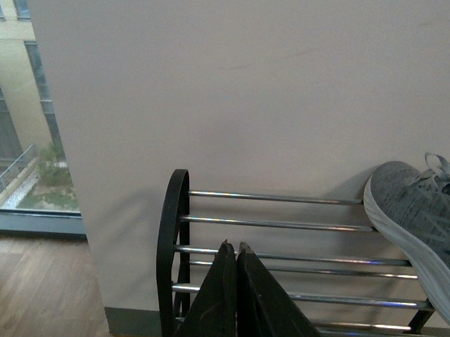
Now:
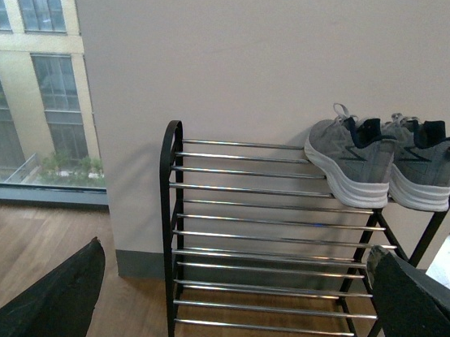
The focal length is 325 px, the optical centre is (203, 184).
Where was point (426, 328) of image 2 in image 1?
on the gripper
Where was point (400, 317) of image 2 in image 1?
on the gripper
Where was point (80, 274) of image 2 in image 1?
on the gripper
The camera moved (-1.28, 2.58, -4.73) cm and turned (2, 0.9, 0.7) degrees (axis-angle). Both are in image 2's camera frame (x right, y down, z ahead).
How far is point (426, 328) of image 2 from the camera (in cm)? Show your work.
In image 1: it moves with the camera, so can't triangulate
Depth by eye: about 7.4 cm
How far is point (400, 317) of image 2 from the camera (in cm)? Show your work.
In image 1: it moves with the camera, so can't triangulate
Depth by eye: about 8.2 cm
